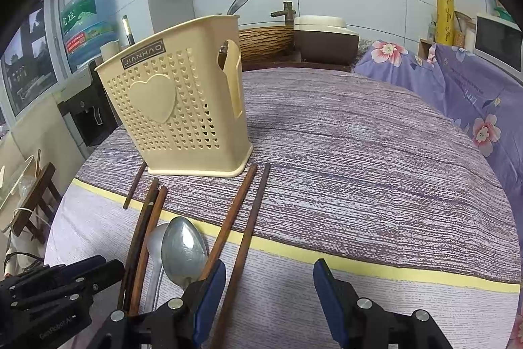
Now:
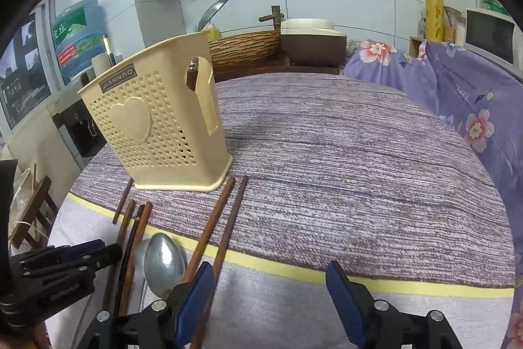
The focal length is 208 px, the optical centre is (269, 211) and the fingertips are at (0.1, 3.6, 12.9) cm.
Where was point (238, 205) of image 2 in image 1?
[262, 192]
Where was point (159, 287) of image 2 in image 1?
[178, 274]
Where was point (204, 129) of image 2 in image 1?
[231, 112]
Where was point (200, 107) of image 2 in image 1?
[229, 89]
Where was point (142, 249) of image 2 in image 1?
[157, 235]
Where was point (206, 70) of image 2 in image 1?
[235, 54]
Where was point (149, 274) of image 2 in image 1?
[168, 260]
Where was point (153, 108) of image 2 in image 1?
[180, 86]
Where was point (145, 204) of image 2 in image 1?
[159, 189]
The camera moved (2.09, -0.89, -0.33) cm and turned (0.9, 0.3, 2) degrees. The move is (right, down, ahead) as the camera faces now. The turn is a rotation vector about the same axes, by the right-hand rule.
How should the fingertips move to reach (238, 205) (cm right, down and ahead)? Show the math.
Same point in image 1: (262, 192)
Lens distortion: small
Without the rotation = (262, 192) rotated by (-0.9, -0.3, -2) degrees = (260, 196)
Shift in x = 260 − 238 = 22 px
Pixels from centre = 260 − 269 = -9 px
Depth = (focal length × move right − pixels from centre × move ahead) ÷ shift = (208 × 2.09 − (-9) × (-0.33)) ÷ 22 = (434.72 − 2.97) ÷ 22 = 431.75 ÷ 22 = 19.6 cm
Right of the camera = (x − centre x) × depth ÷ focal length = (238 − 269) × 19.6 ÷ 208 = -2.9 cm
Down from the camera = (y − centre y) × depth ÷ focal length = (205 − 211) × 19.6 ÷ 208 = -0.6 cm
From the fingertips = (right, down, depth) − fingertips = (-2.9, -0.6, 19.6) − (0.1, 3.6, 12.9) = (-3.0, -4.2, 6.7) cm
Between the fingers? no
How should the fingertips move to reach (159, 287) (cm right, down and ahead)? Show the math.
Same point in image 1: (178, 274)
Lens distortion: too large to triangulate
Depth ≈ 14.1 cm
Right of the camera ≈ -8.8 cm
Down from the camera ≈ 6.1 cm
From the fingertips = (right, down, depth) − fingertips = (-8.8, 6.1, 14.1) − (0.1, 3.6, 12.9) = (-8.9, 2.5, 1.2) cm
Between the fingers? no
